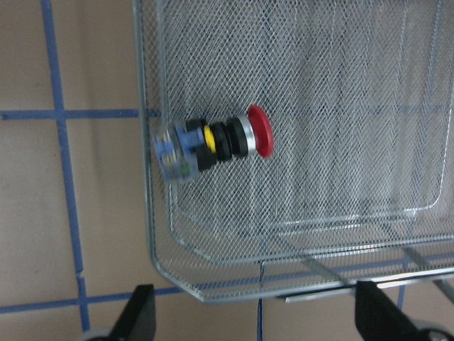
Prompt: Along the approach axis only, how far from the fingertips to the button near (213, 146)?
A. 9 cm
B. 19 cm
Response: B

Prompt: Tell me whether the button near (213, 146) is left or right of the end effector.
A. right
B. left
Response: B

